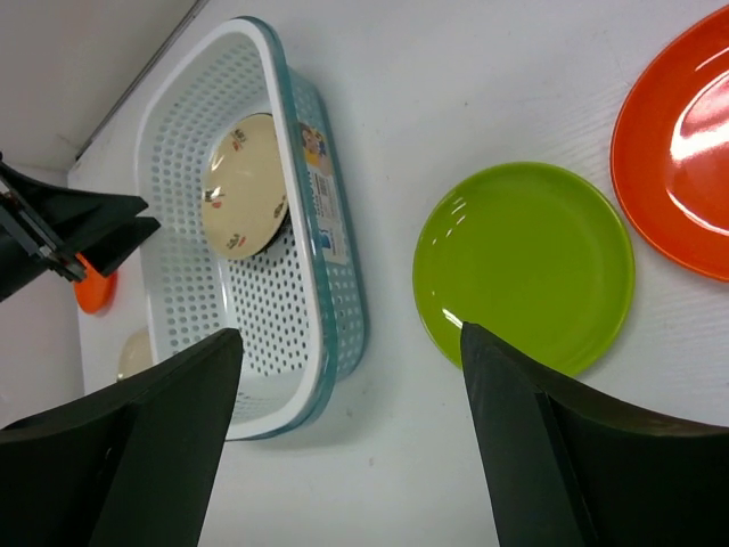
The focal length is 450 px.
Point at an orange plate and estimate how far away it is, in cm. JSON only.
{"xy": [669, 158], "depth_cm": 25.2}
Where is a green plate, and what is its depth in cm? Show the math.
Pixel: (525, 251)
Edges: (415, 256), (633, 276)
Size in the image = √((633 - 415)² + (276 - 256)²) = 219 px
True size ≈ 14.6 cm
Depth = focal length × true size / size in the image = 450 × 14.6 / 219 = 30.0 cm
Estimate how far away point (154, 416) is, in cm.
8.8
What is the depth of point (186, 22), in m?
0.611
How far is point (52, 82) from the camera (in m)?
0.701
